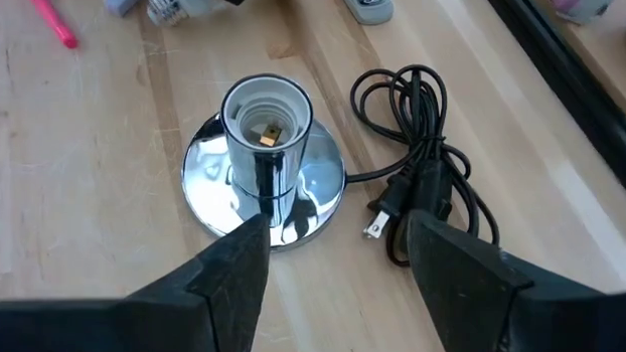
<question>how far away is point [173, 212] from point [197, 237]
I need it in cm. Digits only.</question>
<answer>2.2</answer>
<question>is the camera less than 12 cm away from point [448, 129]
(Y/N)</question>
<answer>N.</answer>
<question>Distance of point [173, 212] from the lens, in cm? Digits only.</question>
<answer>19.4</answer>
